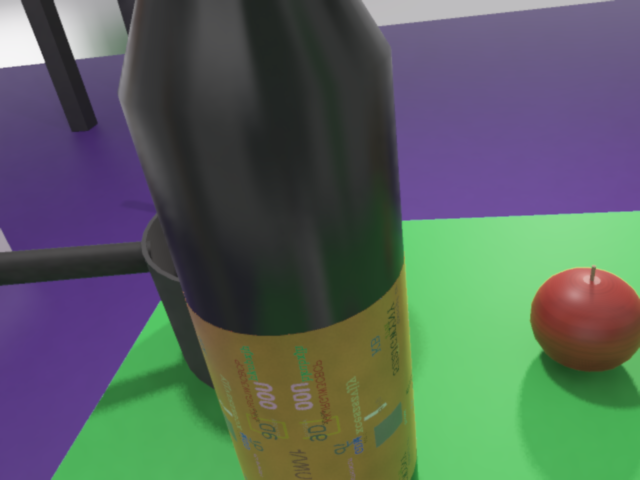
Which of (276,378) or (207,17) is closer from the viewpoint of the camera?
(207,17)

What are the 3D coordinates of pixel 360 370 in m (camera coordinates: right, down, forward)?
(0.015, 0.047, 0.199)

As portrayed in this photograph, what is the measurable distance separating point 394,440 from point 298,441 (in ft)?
0.148

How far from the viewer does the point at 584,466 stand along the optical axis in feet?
0.968

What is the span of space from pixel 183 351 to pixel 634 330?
287 mm

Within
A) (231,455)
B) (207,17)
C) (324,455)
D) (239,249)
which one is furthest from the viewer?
(231,455)

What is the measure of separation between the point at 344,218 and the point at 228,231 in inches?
1.37

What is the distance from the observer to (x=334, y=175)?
0.519 ft

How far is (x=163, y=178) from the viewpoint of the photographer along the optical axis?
163mm

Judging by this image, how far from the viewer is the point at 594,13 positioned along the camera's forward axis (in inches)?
151.90

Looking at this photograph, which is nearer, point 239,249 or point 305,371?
point 239,249

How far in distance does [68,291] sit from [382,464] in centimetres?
170.9

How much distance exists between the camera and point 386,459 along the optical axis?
0.232 m

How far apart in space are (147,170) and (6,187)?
9.092 ft

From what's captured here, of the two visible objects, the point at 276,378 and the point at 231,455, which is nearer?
the point at 276,378

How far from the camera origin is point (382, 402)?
21.5 centimetres

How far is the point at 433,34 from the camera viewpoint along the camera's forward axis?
3.969 metres

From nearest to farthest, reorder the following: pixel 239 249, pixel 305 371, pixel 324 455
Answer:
pixel 239 249
pixel 305 371
pixel 324 455

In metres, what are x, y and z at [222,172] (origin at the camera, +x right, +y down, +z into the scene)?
(-0.027, -0.019, 0.152)

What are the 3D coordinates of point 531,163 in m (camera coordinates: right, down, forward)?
(0.787, -0.285, 2.049)

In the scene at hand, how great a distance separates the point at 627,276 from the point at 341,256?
1.113ft

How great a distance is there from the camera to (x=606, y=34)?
3371 mm

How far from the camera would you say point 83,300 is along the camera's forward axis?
1.676 meters
